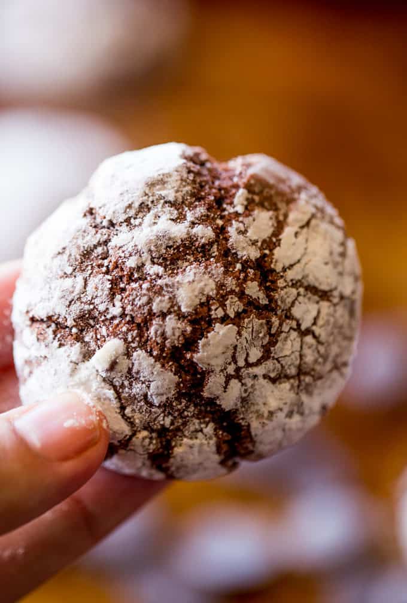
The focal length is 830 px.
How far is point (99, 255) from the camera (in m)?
0.12
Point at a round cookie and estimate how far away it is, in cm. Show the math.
Location: (191, 307)
Endpoints: (15, 309), (357, 307)
Span in the image = √((357 − 15)² + (309 − 307)²) = 342 px
Physical span ≈ 5.0 cm
Distance = focal length × physical span / span in the image = 830 × 5.0 / 342 = 12.1 cm
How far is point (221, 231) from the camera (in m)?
0.12
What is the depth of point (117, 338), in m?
0.12
